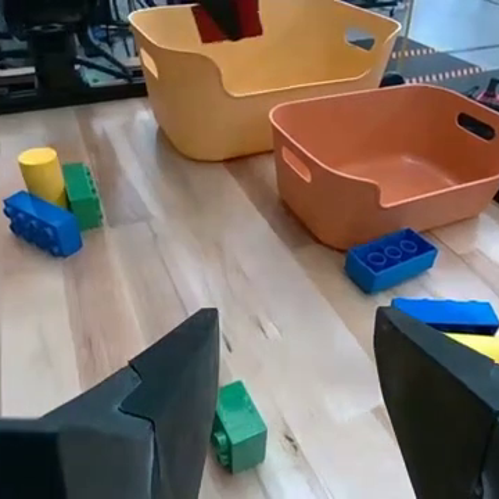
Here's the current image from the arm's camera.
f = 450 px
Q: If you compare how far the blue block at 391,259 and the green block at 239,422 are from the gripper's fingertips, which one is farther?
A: blue block
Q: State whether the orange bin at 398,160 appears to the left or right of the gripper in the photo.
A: right
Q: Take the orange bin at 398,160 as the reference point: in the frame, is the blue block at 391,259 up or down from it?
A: down
